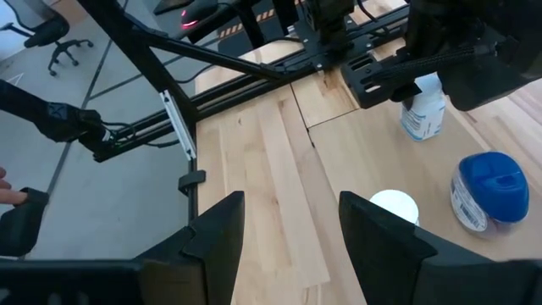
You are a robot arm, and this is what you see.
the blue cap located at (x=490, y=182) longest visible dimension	6.4 cm
